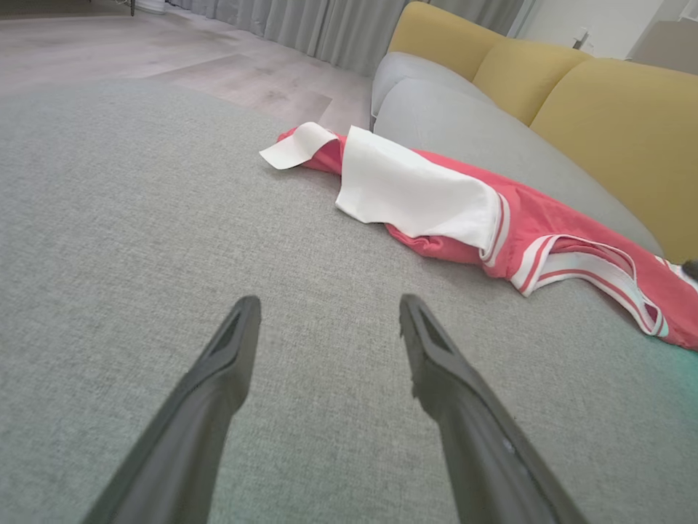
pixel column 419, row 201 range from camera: 25.5 centimetres
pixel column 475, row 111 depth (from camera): 108.8 centimetres
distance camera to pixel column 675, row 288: 29.8 centimetres
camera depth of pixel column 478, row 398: 7.1 centimetres
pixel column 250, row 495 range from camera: 11.9 centimetres
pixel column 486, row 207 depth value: 23.9 centimetres
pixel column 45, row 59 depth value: 125.5 centimetres
